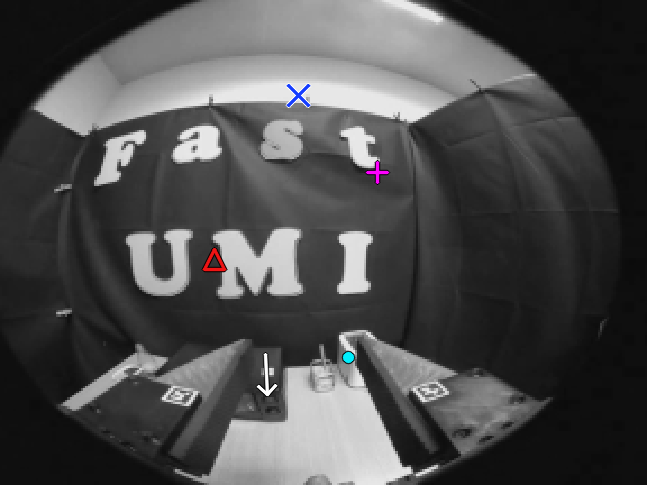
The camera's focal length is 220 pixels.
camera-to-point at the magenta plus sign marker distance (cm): 102
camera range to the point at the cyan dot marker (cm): 65
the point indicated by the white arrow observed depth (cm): 36
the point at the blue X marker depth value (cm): 94
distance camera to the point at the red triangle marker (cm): 79
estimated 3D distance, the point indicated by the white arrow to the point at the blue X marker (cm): 146
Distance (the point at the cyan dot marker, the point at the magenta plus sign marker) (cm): 95
